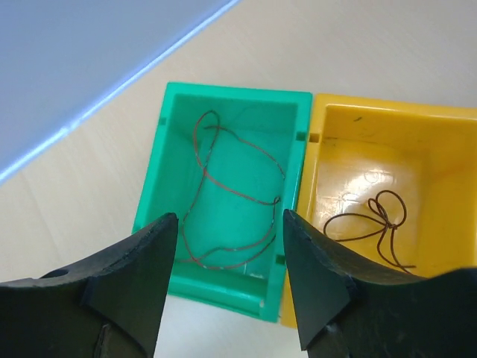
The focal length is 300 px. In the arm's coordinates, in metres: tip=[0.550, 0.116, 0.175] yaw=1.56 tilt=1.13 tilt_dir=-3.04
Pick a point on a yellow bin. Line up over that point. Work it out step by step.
Yellow bin: at (370, 147)
Going straight down, the gripper lands at: (268, 235)
Offset right in the image ~ 0.098 m
Offset up in the image ~ 0.079 m
Image right, in the arm's axes = (cos(yaw), sin(yaw)) = (cos(1.56), sin(1.56)) = (0.011, 1.000)
Image up, in the arm's axes = (-sin(yaw), cos(yaw)) = (-1.000, 0.011)
Move = offset right * image right + offset up * image up = 0.098 * (0.011, 1.000) + 0.079 * (-1.000, 0.011) = (-0.078, 0.099) m
New position = tip + move = (0.550, 0.116) + (-0.078, 0.099) = (0.472, 0.215) m
Distance to move = sqrt((-0.078)**2 + 0.099**2) = 0.126 m
Lined up to begin with (within 0.02 m)? 0.126 >= 0.02, so no
